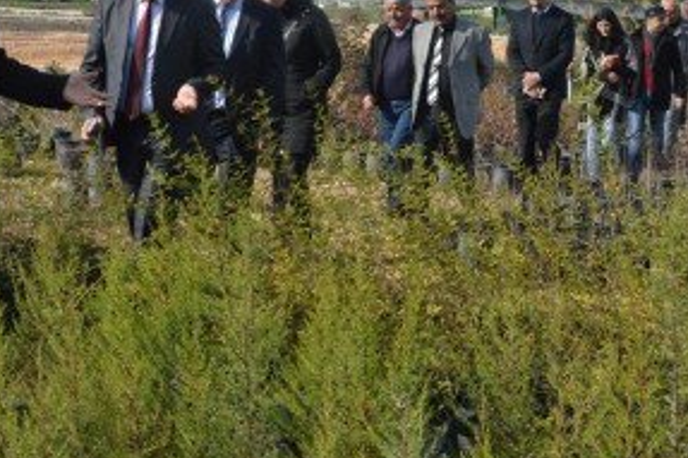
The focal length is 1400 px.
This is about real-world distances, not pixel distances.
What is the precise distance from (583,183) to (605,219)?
0.76 metres

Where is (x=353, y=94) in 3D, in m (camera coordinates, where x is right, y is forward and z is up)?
(0.09, 12.67, 1.22)

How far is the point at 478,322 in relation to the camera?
3543mm

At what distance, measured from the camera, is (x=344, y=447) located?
260cm

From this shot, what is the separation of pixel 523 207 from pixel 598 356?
5.43 feet

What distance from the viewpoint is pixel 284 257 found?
3991 millimetres

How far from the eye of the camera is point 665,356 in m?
2.95

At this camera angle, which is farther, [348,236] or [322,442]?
[348,236]

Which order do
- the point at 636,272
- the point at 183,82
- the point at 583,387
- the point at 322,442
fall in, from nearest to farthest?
the point at 322,442 < the point at 583,387 < the point at 636,272 < the point at 183,82

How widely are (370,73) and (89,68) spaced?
8.37 feet

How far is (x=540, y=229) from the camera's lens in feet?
12.9

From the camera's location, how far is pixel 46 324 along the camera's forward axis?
3.66 m

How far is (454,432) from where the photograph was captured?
11.5 ft

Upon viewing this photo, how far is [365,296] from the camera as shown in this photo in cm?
345

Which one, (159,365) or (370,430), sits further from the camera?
(159,365)

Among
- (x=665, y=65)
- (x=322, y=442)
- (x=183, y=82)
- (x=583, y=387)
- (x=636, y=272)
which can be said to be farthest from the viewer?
(x=665, y=65)

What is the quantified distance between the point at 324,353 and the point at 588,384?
554 millimetres

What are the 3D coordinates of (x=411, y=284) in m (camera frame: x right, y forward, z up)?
(0.17, 3.64, -0.14)

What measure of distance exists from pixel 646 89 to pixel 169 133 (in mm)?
6073

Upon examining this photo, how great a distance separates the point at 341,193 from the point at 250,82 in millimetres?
1713

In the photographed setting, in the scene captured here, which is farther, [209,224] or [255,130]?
[255,130]

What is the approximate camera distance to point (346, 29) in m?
13.8

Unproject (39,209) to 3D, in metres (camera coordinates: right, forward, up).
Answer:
(-1.04, 4.79, 0.07)
